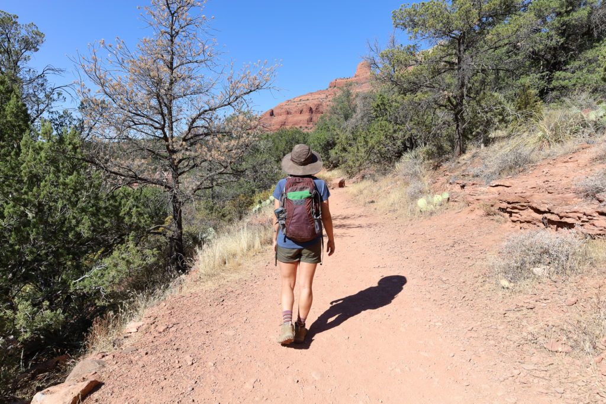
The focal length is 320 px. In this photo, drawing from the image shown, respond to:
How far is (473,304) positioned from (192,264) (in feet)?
17.9

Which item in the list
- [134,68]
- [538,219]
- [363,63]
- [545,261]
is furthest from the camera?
[363,63]

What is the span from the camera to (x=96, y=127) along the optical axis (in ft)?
19.8

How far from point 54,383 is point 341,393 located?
3.27 metres

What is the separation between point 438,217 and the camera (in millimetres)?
6988

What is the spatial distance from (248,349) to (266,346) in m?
0.18

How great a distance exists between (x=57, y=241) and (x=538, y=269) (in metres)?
7.08

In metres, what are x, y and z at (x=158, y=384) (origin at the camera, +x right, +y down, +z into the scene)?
(-1.22, 1.55, 2.67)

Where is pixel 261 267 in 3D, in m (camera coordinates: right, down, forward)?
(-0.74, 1.16, 5.58)

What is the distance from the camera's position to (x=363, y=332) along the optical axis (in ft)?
10.9

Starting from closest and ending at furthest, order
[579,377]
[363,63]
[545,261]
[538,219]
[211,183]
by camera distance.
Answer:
[579,377]
[545,261]
[538,219]
[211,183]
[363,63]

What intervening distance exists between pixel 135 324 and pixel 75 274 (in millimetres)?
2251

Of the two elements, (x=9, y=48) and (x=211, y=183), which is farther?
(x=9, y=48)

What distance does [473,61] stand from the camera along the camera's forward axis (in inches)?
366

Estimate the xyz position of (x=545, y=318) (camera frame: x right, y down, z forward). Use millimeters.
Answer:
(2255, 1088, 2938)

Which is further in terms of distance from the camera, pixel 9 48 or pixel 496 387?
pixel 9 48

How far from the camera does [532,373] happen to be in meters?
2.43

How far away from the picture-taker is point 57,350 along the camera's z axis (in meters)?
4.99

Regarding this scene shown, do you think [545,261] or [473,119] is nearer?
[545,261]

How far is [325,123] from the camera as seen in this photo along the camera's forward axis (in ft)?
118

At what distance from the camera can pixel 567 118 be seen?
302 inches

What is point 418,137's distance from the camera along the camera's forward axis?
13703 millimetres

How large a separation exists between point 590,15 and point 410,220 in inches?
524
